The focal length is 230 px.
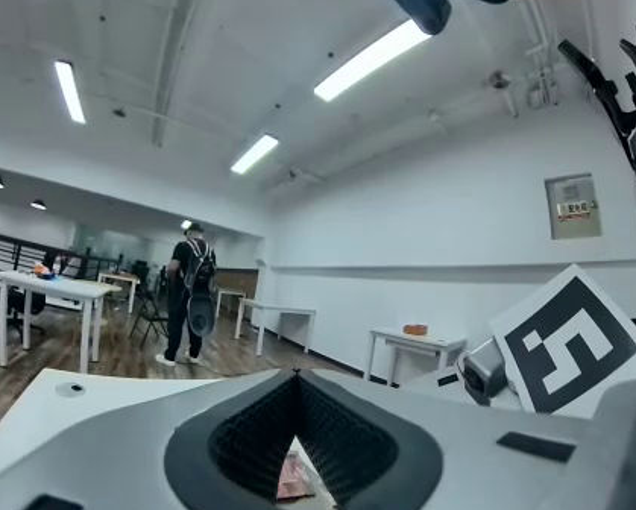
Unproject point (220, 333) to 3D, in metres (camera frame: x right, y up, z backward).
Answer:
(-1.723, -1.412, -3.771)

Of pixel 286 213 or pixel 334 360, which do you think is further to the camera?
pixel 286 213

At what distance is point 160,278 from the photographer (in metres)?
4.849

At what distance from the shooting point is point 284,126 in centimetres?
303.5

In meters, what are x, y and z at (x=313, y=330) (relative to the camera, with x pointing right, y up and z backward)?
(-0.062, -1.224, -3.637)

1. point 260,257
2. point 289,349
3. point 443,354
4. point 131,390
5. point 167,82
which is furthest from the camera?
point 260,257

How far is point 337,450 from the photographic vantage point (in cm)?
7.4

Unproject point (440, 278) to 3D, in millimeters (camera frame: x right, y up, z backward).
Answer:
(1317, -247, -2336)

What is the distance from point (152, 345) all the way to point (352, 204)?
3.374m

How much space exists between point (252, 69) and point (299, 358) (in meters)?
3.839

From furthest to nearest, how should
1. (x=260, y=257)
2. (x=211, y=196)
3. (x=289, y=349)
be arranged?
(x=260, y=257)
(x=211, y=196)
(x=289, y=349)

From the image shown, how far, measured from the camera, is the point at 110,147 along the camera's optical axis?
115.02 inches

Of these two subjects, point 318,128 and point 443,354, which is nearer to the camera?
point 443,354

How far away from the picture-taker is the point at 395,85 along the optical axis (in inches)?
84.19

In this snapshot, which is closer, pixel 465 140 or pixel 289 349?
pixel 465 140

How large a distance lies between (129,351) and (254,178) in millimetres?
3877

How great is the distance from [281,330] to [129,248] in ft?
13.112

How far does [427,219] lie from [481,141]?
3.413 ft

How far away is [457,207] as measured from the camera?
2235mm

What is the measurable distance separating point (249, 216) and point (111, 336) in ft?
11.053

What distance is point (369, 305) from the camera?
116.02 inches

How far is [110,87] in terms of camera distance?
213.1cm

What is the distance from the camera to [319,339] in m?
3.491
